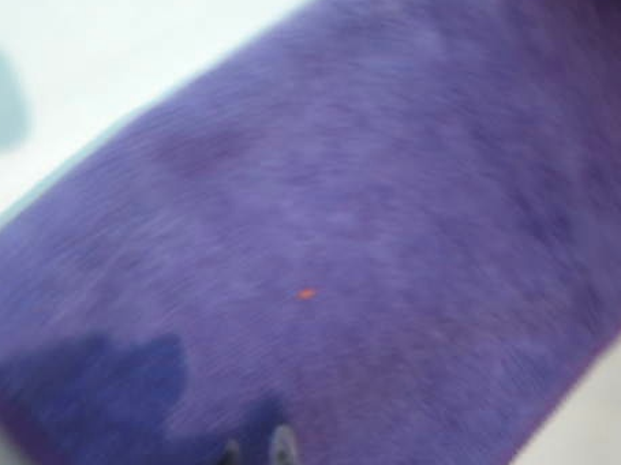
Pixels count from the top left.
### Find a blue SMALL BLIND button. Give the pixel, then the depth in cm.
Not visible.

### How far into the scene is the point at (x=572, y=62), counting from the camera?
21.0 centimeters.

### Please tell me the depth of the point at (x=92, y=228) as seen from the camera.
14.3 centimeters.

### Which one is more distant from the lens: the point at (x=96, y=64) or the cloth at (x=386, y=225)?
The cloth at (x=386, y=225).

